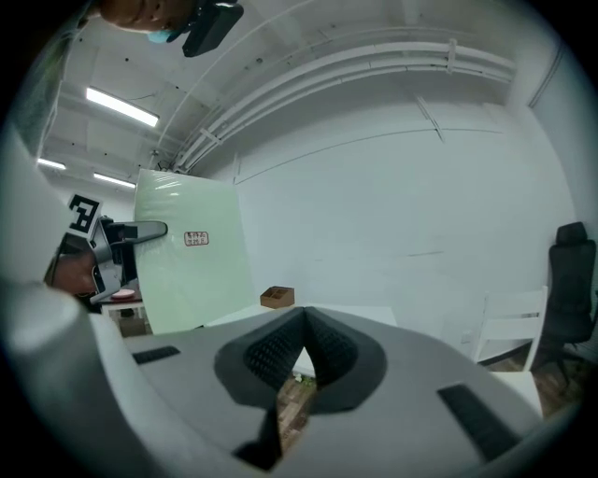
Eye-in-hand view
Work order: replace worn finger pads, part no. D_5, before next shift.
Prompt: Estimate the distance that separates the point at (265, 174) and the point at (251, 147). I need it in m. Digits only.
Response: 0.73

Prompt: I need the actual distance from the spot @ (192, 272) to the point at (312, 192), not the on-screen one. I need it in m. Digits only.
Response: 1.19

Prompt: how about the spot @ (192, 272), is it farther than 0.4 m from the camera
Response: No.

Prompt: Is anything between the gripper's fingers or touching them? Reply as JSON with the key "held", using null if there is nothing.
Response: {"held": null}

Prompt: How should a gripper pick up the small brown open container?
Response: Gently, by its side walls

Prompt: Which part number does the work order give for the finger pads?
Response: The part number given for the finger pads is D_5.

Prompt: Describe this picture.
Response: A fisheye view past a gripper's dark fingers shows a white-walled room with a pale green panel, a small brown box, chairs on the right and part of a person's face at the top.

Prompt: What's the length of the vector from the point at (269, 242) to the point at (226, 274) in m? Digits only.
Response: 1.15

